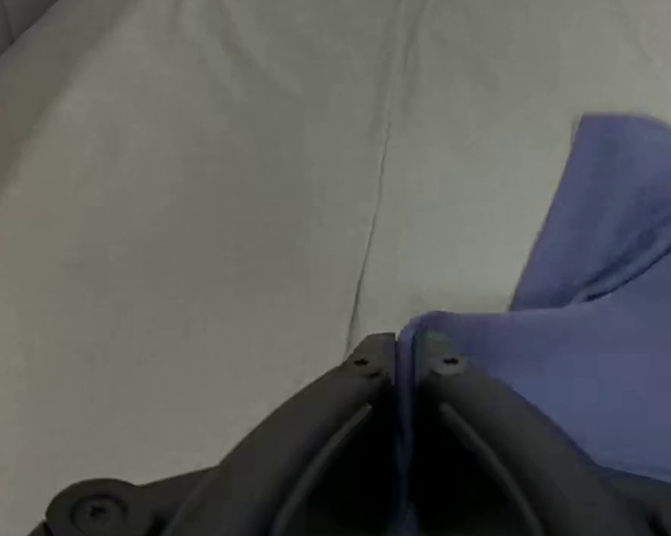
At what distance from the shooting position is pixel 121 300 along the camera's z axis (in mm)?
277

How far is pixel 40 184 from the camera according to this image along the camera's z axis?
1.091ft

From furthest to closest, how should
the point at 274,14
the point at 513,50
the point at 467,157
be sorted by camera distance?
the point at 274,14 > the point at 513,50 > the point at 467,157

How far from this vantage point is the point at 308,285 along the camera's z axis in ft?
0.909

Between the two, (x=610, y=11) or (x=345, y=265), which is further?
(x=610, y=11)

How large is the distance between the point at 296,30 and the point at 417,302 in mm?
334

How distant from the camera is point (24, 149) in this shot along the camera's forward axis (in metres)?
0.357

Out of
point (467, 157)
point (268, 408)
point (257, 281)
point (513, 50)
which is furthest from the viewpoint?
point (513, 50)

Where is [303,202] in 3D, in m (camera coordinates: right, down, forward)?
(-0.023, -0.046, 0.308)

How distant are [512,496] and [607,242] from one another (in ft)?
0.896

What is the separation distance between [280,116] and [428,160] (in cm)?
13.2

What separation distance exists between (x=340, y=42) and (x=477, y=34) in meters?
0.155

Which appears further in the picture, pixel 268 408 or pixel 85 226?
pixel 85 226

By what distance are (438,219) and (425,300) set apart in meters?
0.063

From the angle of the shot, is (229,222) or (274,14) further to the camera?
(274,14)

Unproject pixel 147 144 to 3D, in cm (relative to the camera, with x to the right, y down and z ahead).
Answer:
(-16.6, -9.8, 34.8)

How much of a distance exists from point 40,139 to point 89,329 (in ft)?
0.743

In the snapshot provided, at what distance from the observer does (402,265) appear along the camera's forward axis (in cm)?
27.9

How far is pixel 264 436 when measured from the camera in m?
0.077

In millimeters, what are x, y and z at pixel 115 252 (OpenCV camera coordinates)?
(-160, -4, 296)

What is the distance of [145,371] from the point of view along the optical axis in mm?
254

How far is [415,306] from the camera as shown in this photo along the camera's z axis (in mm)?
264

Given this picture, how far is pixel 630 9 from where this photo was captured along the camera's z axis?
0.446 m
